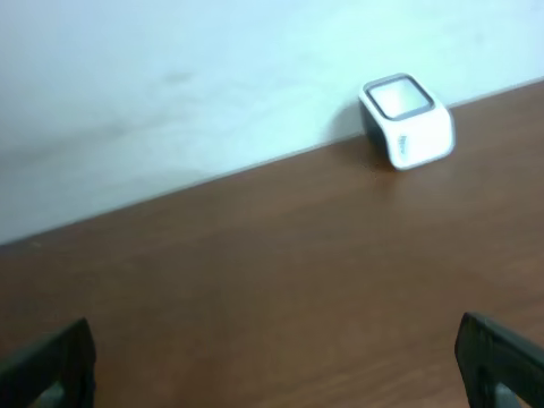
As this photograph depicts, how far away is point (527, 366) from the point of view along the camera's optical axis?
0.068m

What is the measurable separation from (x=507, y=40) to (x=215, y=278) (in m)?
0.561

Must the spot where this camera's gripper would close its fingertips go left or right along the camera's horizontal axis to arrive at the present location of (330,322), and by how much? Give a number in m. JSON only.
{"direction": "right", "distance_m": 0.052}

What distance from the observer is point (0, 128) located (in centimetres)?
54.3

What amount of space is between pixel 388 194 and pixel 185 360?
29.9 centimetres

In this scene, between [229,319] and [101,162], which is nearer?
[229,319]

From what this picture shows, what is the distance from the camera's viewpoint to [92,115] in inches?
21.55

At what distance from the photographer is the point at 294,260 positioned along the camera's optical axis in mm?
408

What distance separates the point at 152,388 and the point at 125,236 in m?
0.271

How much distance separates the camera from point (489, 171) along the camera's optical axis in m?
0.442

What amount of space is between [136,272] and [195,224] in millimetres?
100

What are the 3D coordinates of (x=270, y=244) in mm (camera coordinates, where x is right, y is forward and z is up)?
(-2, 441, -48)

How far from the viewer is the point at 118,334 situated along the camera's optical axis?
0.389m

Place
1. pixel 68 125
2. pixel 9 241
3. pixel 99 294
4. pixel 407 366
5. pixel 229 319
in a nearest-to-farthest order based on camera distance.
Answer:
pixel 407 366 → pixel 229 319 → pixel 99 294 → pixel 68 125 → pixel 9 241

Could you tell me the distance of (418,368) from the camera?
277mm

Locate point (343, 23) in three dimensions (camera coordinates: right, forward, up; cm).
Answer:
(10.2, 51.8, 25.6)

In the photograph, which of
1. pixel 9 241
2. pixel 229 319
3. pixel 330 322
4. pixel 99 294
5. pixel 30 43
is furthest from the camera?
pixel 9 241

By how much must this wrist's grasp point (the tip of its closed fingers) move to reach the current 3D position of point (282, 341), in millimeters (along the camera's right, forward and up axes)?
(9, 234, -89)

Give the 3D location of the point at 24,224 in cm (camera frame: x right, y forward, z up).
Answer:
(-42.1, 62.8, -3.6)

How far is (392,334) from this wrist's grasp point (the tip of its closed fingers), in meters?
0.245

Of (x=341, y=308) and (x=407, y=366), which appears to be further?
(x=341, y=308)

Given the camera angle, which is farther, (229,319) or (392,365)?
(229,319)

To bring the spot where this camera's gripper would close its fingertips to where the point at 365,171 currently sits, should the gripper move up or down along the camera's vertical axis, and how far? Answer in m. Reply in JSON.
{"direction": "up", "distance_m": 0.079}

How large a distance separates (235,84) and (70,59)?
0.742 ft

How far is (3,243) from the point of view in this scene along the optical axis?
637 mm

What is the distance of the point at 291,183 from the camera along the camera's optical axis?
0.541 m

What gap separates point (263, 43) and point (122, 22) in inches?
7.44
